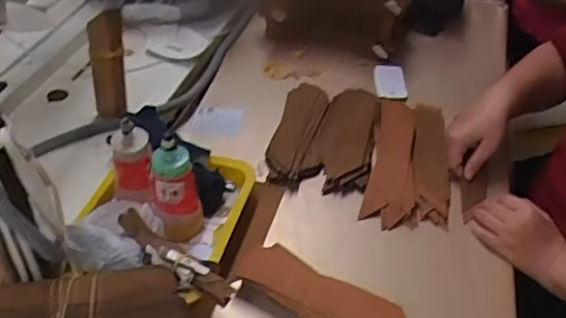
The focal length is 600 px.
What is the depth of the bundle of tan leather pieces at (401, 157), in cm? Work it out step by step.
Endpoints: (388, 100), (388, 230)
Physical span ~ 20.2 cm
Span in pixels = 230 - 100 = 130 px
Depth = focal length * physical span / span in pixels = 600 * 20.2 / 130 = 93.2 cm
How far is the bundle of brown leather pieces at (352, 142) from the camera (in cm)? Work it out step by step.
Endpoints: (353, 89), (338, 191)
Physical span ~ 16.3 cm
Span in pixels = sqrt((353 - 338)**2 + (191 - 89)**2) = 103 px
Depth = focal length * physical span / span in pixels = 600 * 16.3 / 103 = 95.0 cm
